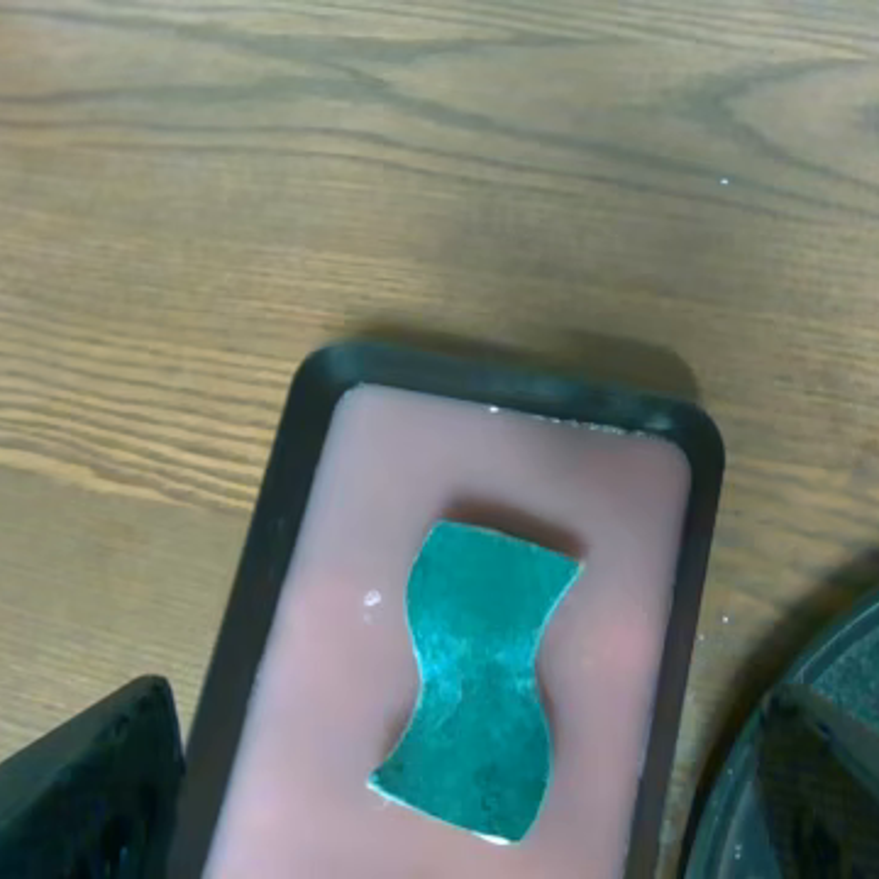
What's the remaining forward stroke to the black tray at pixel x=355, y=365? Reply in plain English.
Estimated 28.8 cm.
Determine whether the gripper is lined up with the black tray at pixel x=355, y=365 to a tolerance of 4 cm. Write 1 for yes and 0 for no.
0
